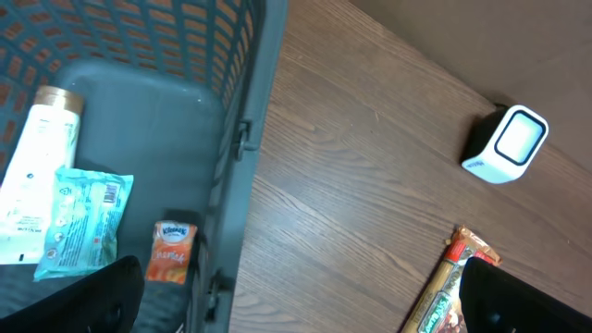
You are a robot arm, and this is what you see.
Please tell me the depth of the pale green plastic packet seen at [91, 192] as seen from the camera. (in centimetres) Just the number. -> 36.7
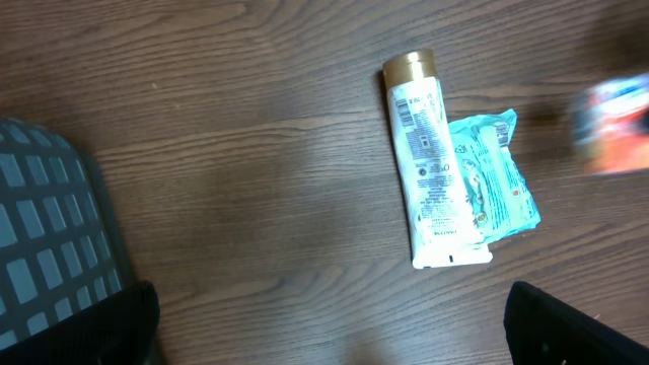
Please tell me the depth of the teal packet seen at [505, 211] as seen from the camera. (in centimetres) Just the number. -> 32.0
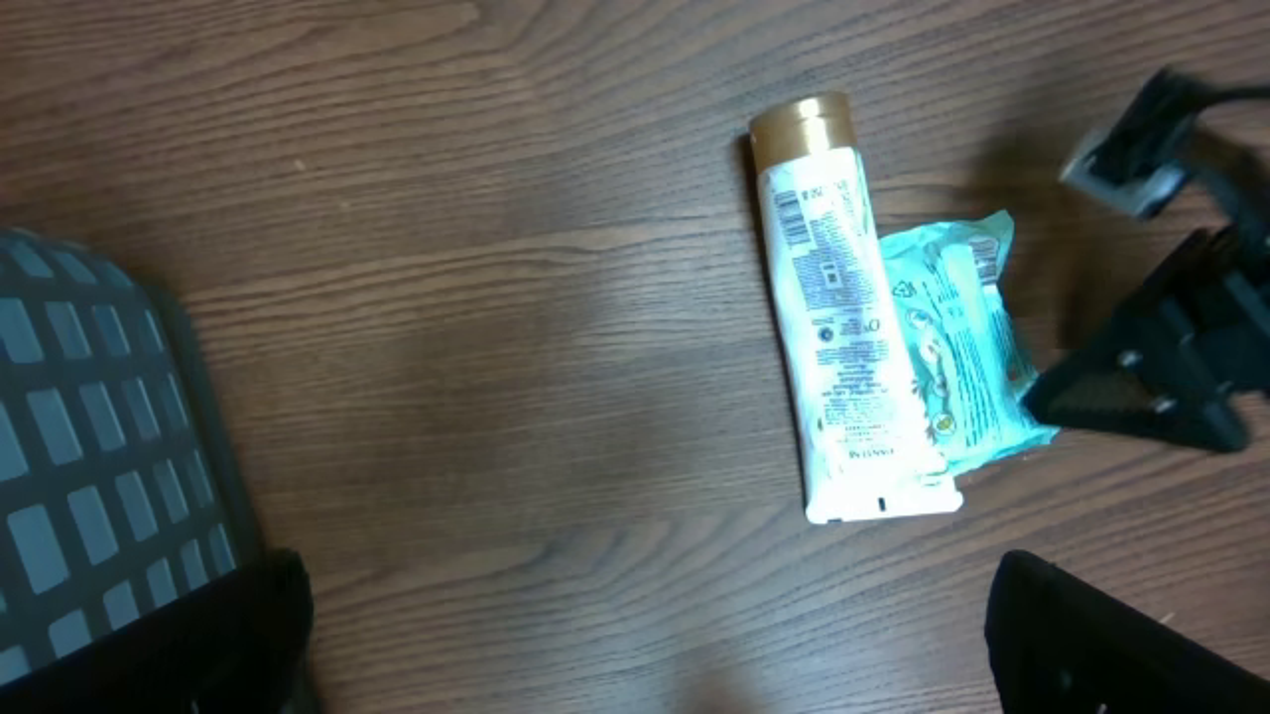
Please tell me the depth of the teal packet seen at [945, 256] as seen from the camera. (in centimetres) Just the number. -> 31.8
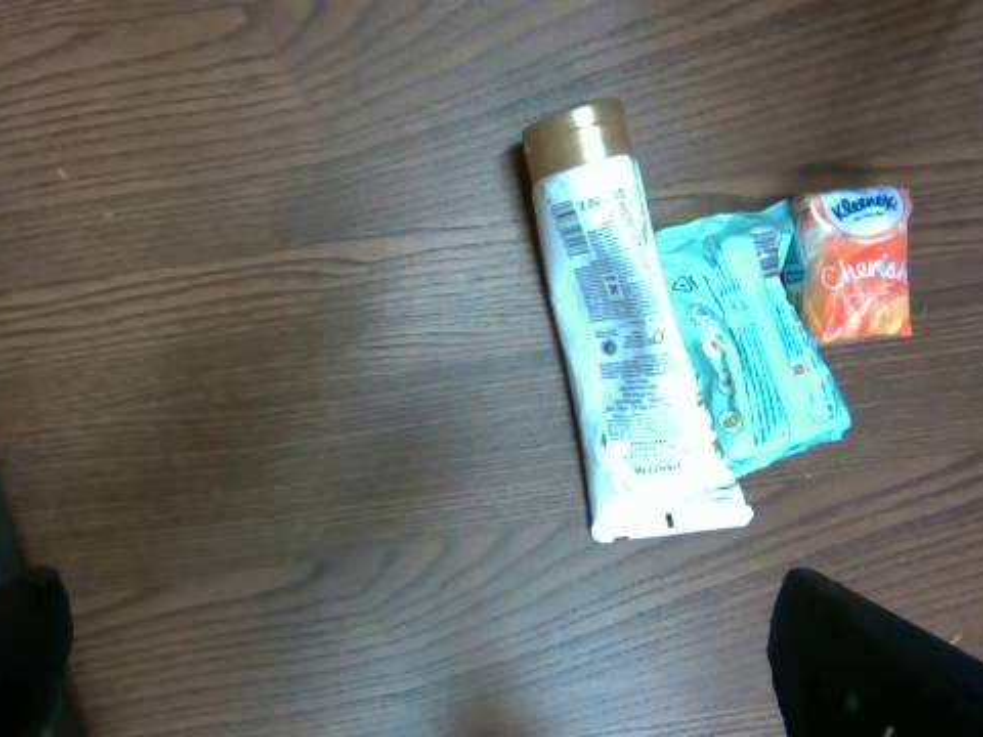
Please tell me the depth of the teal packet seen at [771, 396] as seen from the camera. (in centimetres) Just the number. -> 31.9
